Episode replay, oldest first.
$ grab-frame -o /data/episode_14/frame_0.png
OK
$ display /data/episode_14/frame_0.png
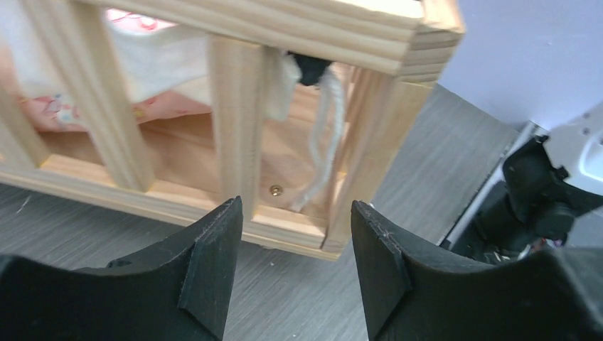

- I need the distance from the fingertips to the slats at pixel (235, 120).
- 58mm
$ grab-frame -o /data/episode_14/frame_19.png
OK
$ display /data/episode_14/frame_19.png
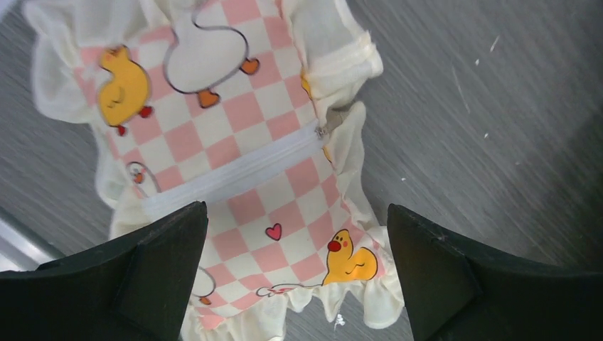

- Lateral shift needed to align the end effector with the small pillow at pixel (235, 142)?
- left by 29mm
